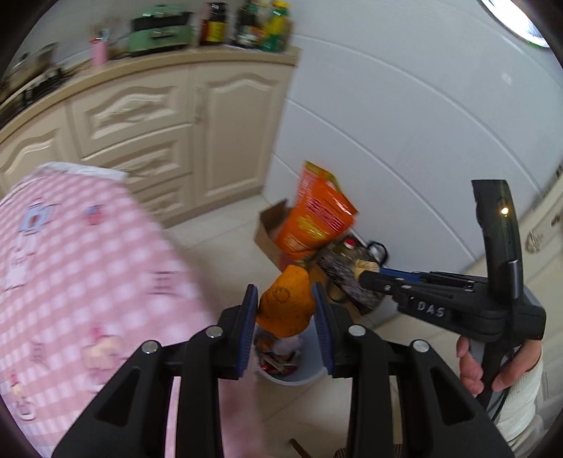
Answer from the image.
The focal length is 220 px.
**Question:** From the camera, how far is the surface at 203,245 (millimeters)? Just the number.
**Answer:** 977

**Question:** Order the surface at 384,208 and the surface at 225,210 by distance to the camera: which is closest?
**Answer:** surface at 384,208

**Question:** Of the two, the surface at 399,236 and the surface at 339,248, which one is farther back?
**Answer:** surface at 339,248

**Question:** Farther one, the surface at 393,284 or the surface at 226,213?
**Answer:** surface at 226,213

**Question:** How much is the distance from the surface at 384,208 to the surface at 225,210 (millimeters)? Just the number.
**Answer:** 789

